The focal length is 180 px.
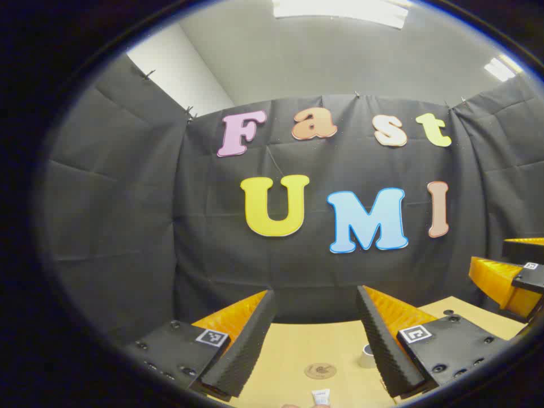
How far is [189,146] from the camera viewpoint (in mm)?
971

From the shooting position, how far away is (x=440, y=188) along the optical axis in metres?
0.570

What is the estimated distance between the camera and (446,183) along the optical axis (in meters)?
0.570

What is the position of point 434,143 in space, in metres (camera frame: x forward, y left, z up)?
(0.617, -0.834, 0.388)

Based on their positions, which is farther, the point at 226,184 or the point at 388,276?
the point at 226,184

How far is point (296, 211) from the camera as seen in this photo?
2.520ft

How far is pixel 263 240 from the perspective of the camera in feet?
2.581

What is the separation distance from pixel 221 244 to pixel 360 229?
0.644m

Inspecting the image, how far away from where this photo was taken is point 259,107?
0.912 meters

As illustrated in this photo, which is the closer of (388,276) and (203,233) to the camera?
(388,276)

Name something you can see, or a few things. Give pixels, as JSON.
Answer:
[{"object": "coaster", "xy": [321, 371]}, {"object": "table", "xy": [475, 315]}]

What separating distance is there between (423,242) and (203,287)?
3.762 ft

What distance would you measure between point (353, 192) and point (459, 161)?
66.8cm

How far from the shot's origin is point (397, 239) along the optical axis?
0.637 m

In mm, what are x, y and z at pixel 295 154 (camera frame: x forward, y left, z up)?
(807, -102, 258)

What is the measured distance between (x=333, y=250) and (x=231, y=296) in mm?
575

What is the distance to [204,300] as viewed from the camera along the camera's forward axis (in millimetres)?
838
